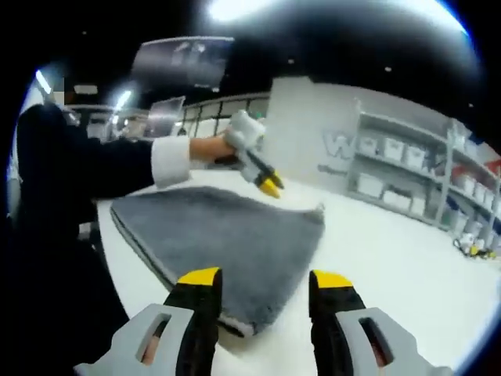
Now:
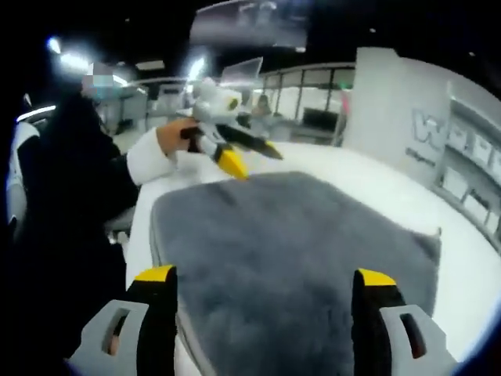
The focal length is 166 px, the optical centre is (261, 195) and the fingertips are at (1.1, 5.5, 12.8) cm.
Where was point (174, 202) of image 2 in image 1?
[128, 204]
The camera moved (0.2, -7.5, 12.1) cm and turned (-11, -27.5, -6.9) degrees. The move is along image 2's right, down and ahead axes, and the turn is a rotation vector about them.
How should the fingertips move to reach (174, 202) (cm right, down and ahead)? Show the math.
In image 1: (128, 204)
Lens distortion: too large to triangulate
Depth ≈ 19.0 cm
Right of the camera ≈ -11.0 cm
Down from the camera ≈ 0.9 cm
From the fingertips = (right, down, depth) − fingertips = (-11.0, 0.9, 19.0) − (1.1, 5.5, 12.8) = (-12.1, -4.6, 6.2) cm
Is that point where the fingertips would close? no
